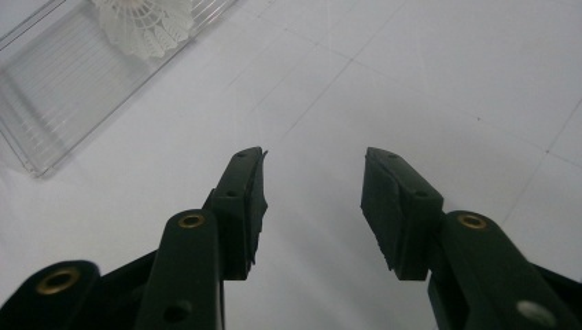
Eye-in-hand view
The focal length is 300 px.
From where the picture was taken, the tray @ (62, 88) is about 0.24 m away.
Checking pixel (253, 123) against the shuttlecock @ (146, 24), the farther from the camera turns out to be the shuttlecock @ (146, 24).
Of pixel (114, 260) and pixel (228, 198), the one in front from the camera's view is pixel (228, 198).
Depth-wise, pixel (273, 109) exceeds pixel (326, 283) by 0.05 m.
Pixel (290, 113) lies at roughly 0.19 m from the camera.
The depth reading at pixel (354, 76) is 0.19 m.
